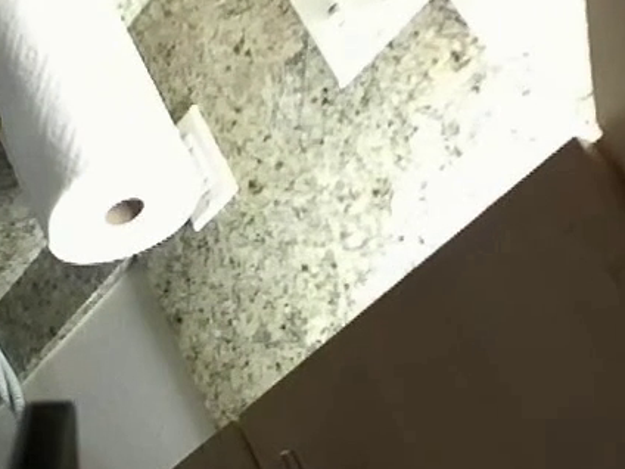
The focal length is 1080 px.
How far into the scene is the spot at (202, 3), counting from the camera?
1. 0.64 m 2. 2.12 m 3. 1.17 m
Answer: 3
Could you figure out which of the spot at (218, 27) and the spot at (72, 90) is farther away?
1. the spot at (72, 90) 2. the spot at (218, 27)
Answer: 2
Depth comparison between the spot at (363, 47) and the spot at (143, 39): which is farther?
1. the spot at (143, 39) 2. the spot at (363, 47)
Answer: 1
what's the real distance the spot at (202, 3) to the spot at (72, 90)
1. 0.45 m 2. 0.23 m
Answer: 2
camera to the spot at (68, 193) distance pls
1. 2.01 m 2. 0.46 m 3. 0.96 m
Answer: 3
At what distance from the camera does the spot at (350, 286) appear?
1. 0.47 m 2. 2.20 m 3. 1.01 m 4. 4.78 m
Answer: 3
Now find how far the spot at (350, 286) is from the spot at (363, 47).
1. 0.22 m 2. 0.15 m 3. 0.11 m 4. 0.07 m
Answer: 1
